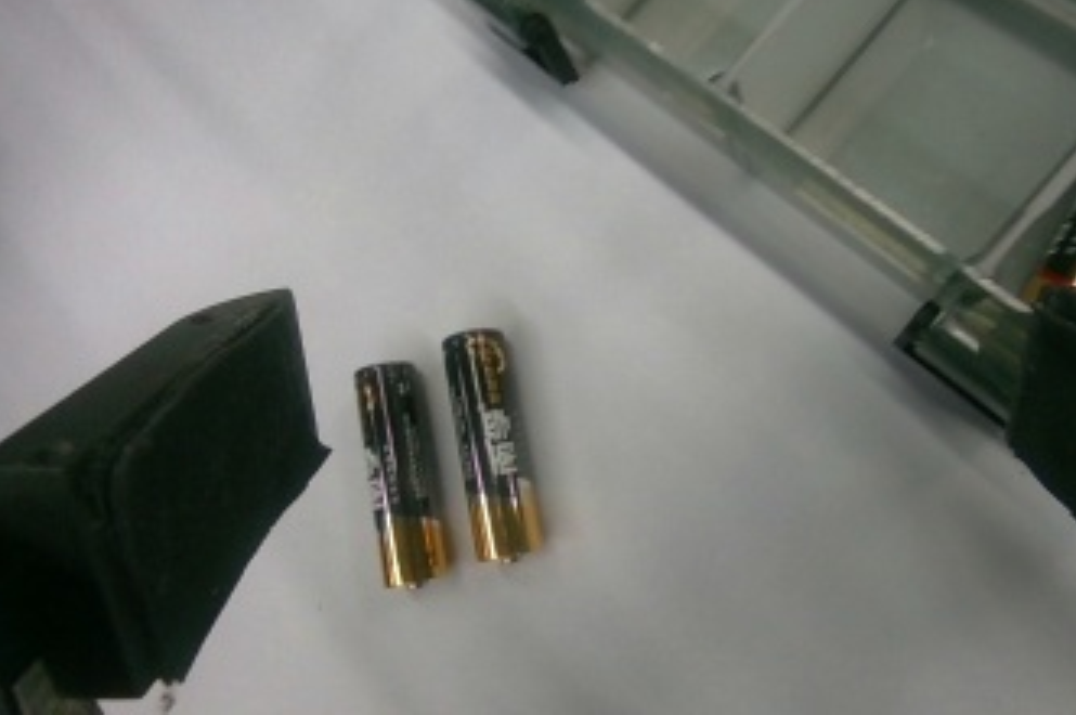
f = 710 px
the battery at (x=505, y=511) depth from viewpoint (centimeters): 14.6
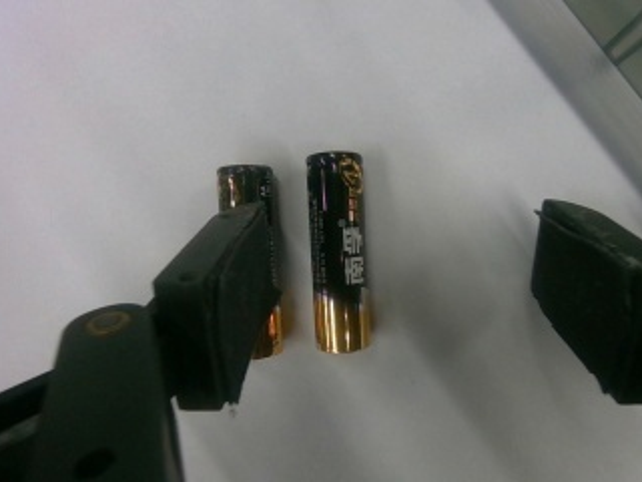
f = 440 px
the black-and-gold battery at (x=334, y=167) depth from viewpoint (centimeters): 10.4
